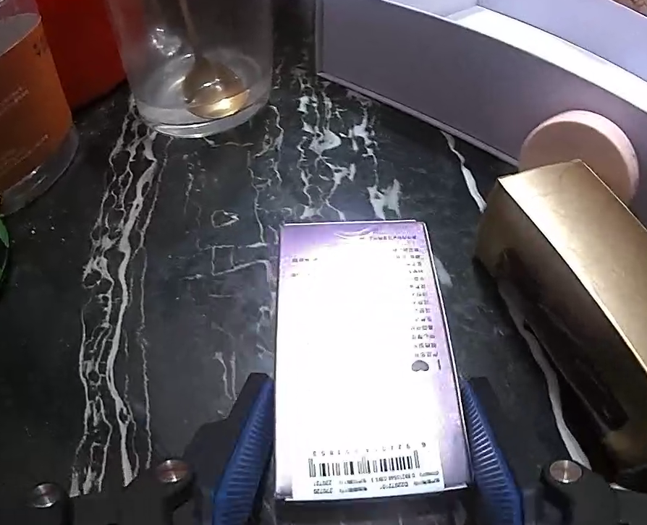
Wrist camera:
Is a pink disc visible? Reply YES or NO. YES
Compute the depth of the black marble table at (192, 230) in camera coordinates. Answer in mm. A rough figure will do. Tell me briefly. Looks like 170 millimetres.
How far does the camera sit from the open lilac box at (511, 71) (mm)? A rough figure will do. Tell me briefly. Roughly 169 millimetres from the viewpoint.
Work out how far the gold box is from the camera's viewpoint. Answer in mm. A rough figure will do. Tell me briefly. Around 102 millimetres.
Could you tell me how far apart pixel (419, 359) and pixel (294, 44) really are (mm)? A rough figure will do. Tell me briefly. Roughly 242 millimetres in a straight line.
